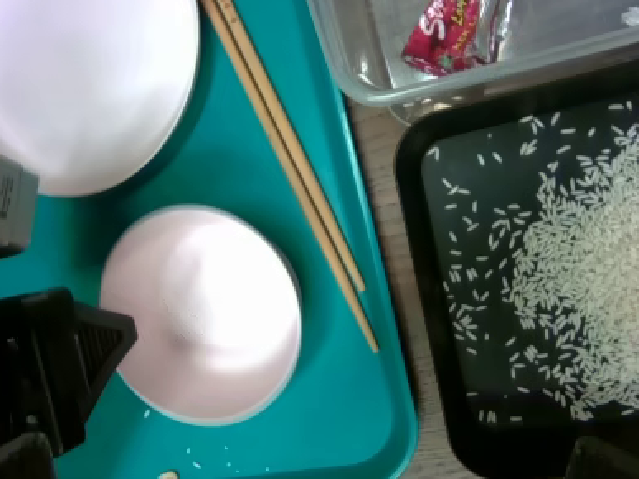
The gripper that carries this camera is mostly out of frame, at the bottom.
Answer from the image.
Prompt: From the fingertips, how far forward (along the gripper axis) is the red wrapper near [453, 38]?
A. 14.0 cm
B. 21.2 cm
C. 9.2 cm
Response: B

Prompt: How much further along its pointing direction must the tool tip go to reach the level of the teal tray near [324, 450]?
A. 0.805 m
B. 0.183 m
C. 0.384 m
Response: B

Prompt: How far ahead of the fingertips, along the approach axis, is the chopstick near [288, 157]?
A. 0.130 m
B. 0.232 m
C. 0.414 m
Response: B

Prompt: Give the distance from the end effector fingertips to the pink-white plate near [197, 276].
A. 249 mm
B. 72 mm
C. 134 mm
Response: A

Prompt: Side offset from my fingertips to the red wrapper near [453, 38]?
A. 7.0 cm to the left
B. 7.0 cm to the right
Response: B

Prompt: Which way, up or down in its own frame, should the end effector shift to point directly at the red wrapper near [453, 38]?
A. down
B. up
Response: B

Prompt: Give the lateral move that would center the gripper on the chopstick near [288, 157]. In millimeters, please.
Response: 12 mm to the left

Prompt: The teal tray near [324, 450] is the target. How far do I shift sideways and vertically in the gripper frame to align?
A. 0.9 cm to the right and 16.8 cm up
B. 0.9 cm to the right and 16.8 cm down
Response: B

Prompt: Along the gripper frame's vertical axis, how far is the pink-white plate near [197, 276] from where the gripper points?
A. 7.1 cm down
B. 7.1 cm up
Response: A

